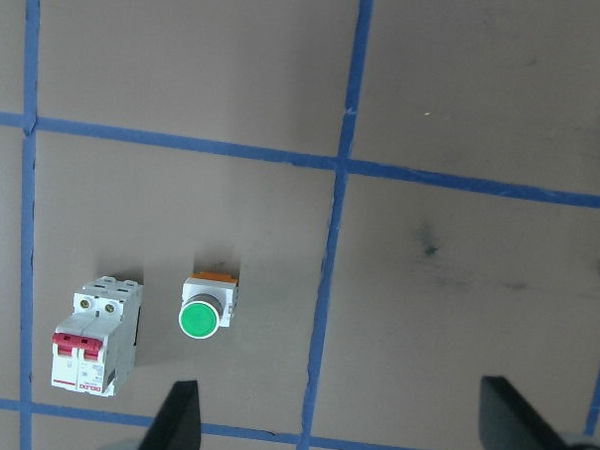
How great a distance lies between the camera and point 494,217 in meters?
0.36

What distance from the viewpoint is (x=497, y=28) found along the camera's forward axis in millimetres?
330

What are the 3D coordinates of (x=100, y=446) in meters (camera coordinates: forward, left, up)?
(0.398, 0.172, -0.192)

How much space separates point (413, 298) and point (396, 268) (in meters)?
0.03

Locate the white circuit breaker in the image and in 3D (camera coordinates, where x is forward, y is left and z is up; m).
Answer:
(94,336), at (0.306, 0.136, -0.074)

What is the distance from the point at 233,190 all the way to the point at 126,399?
202mm

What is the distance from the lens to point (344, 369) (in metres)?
0.38

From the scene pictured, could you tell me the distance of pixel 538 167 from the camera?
349 millimetres

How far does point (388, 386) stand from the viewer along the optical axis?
15.17 inches

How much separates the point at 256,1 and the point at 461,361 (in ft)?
1.06

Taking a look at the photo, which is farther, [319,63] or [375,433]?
[375,433]

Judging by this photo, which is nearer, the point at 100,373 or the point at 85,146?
the point at 100,373

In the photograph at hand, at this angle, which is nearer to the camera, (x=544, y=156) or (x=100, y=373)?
(x=100, y=373)

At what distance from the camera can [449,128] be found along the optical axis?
0.34m

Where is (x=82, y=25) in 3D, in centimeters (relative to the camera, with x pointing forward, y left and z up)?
(33.1, 15.7, 14.5)

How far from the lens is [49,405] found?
0.39m

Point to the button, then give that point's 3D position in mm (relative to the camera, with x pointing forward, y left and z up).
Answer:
[207, 307], at (310, 62, -55)

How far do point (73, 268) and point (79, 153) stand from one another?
9.2 cm

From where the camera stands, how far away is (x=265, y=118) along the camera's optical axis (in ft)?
1.13
